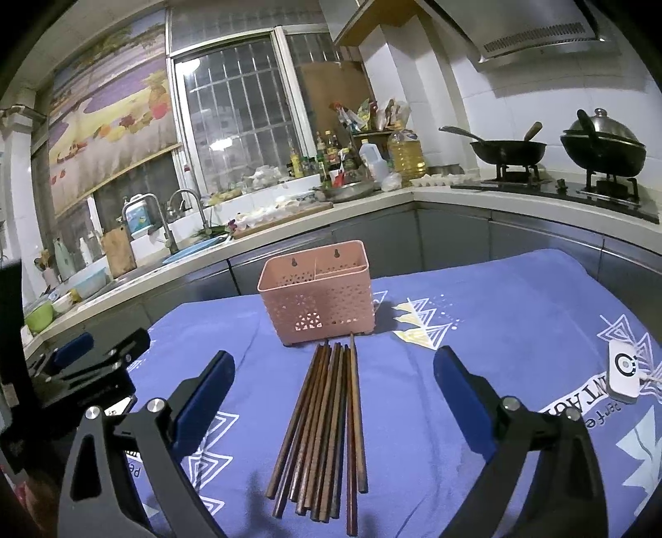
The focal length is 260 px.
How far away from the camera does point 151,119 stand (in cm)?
96.0

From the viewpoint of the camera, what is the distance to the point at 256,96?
4.202ft

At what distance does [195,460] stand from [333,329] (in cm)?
27.5

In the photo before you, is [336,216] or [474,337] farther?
[336,216]

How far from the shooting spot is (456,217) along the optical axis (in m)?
0.779

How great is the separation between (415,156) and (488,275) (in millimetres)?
897

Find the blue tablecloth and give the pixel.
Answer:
[496,315]

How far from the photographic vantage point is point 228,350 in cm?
41.7

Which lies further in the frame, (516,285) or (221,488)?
(516,285)

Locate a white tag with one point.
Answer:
(623, 372)

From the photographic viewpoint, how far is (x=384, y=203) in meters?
0.935

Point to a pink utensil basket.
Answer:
(317, 292)

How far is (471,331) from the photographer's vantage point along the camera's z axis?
0.322 m

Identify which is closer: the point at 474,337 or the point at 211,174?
the point at 474,337

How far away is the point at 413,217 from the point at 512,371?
0.859 meters

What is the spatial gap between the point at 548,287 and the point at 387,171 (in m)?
1.023

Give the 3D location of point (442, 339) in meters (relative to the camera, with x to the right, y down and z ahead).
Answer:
(0.152, 0.079, 0.325)

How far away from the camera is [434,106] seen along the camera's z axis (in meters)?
1.069

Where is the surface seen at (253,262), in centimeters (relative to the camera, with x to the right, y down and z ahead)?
(-27.6, -7.2, 84.2)

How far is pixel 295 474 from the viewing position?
0.197m
